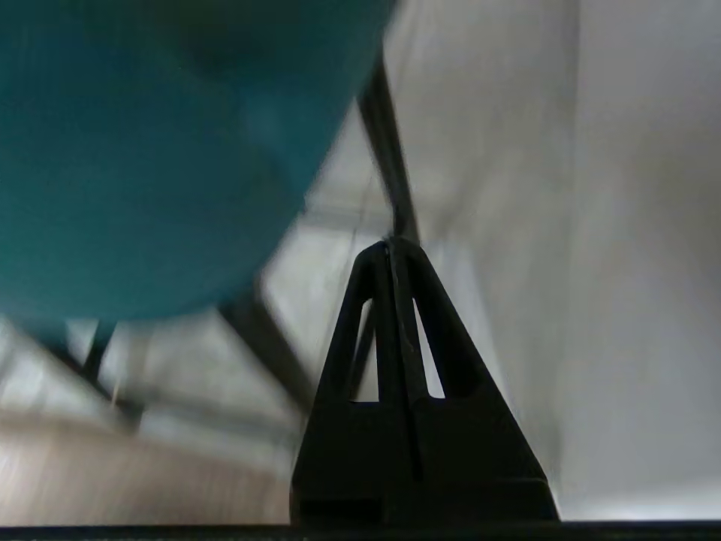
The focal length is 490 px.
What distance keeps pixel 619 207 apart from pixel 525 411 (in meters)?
0.336

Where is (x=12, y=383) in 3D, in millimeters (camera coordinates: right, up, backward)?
(-615, -200, -829)

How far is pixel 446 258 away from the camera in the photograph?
0.871 metres

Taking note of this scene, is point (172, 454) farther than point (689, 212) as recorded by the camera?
Yes

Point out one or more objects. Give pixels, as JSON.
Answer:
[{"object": "teal stool", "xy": [78, 150]}]

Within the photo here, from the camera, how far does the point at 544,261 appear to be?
84.5 centimetres

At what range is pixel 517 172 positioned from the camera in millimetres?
949

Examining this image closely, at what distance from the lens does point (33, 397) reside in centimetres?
81.2

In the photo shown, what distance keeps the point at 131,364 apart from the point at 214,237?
2.420ft

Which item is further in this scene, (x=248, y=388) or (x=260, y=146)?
(x=248, y=388)

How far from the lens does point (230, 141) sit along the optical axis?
0.168m

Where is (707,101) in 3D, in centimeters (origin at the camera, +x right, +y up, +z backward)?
(26.1, 12.7, -36.6)

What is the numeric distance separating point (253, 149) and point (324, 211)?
777mm

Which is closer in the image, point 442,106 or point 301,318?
point 301,318

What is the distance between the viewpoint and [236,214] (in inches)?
7.57

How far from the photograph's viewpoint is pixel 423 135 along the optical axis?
1.026 metres

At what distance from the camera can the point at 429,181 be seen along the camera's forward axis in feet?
3.160

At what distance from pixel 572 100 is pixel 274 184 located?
101.5 cm
